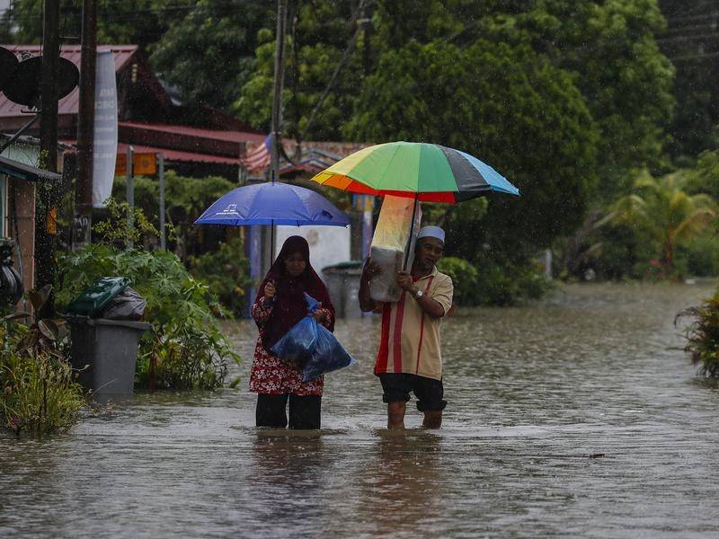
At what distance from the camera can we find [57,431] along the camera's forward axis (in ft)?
32.9

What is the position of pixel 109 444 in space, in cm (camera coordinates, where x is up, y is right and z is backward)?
(-115, -164, -965)

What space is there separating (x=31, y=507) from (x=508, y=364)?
1126 cm

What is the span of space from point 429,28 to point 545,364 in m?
20.8

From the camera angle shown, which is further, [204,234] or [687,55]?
[687,55]

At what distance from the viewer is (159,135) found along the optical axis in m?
31.0

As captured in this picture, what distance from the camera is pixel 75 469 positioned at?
8.49 m

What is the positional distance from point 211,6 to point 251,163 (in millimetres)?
15990

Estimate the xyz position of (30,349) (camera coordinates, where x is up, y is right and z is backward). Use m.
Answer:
(-0.60, -2.49, -11.12)

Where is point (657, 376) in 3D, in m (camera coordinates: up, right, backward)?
(-1.19, 3.31, -16.33)

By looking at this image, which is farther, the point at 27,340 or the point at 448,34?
the point at 448,34

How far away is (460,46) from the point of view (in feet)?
132

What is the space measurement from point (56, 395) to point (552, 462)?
3384mm

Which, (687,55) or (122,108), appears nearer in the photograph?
(122,108)

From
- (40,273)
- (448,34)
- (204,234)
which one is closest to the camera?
(40,273)

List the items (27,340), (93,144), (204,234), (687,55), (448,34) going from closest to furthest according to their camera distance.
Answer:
(27,340)
(93,144)
(204,234)
(448,34)
(687,55)

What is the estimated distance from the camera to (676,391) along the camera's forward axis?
14570 mm

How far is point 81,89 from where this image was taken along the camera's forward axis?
1571 centimetres

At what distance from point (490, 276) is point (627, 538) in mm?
27769

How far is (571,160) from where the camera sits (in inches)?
1362

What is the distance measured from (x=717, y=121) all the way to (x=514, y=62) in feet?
109

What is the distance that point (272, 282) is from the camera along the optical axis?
10094mm

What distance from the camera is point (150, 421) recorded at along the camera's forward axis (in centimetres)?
1110
